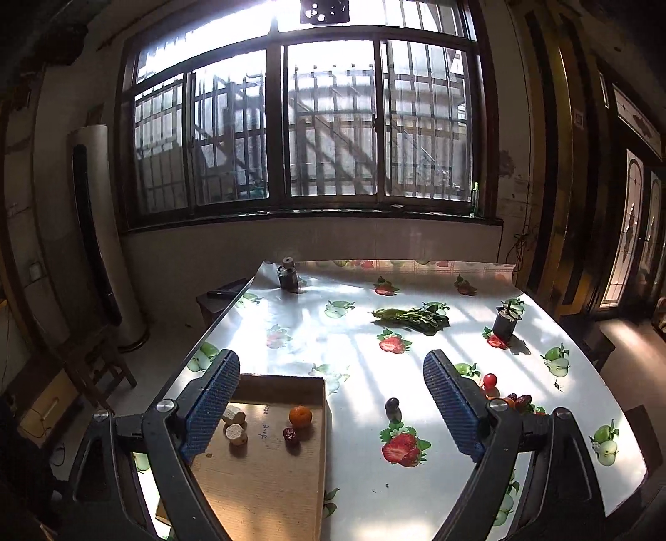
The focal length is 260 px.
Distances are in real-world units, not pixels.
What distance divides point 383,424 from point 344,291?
1.492 feet

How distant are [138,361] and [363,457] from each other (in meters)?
1.857

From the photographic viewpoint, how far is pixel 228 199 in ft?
5.059

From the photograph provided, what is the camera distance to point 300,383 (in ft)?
1.338

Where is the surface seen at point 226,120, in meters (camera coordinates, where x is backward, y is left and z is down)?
(-1.294, 0.673, -1.018)

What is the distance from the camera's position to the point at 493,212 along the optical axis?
1269 millimetres

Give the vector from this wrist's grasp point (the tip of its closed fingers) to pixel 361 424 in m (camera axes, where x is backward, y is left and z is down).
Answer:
(-0.224, -0.046, 0.191)

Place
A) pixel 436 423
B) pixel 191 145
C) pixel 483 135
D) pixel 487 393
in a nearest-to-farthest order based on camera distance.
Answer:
pixel 436 423 < pixel 487 393 < pixel 483 135 < pixel 191 145

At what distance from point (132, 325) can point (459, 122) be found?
104.37 inches

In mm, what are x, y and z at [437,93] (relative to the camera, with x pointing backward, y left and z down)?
(-1109, -618, -1101)

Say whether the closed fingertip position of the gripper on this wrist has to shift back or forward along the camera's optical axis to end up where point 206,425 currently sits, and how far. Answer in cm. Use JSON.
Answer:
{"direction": "back", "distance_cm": 5.7}

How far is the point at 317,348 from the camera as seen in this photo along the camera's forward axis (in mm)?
529

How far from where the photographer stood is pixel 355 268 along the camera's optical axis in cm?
81.6

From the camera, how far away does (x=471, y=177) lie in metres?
1.294

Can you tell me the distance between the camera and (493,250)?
1.354 metres

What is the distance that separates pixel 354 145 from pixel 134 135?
1.700 m

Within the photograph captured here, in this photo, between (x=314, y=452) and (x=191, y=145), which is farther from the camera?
(x=191, y=145)

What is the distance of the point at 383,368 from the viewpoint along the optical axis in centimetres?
46.7

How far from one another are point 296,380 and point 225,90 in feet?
5.629

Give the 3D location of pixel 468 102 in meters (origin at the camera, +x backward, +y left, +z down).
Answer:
(-1.097, -0.821, -1.070)

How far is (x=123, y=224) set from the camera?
1.457 m

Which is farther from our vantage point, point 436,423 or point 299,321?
point 299,321

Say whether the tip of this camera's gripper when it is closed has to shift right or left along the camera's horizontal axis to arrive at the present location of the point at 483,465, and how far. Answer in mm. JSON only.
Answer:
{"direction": "right", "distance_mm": 42}

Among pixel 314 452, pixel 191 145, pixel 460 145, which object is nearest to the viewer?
pixel 314 452

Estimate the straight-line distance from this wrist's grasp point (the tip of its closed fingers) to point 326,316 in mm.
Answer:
515

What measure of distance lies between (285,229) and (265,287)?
700 millimetres

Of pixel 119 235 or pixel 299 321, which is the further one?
pixel 119 235
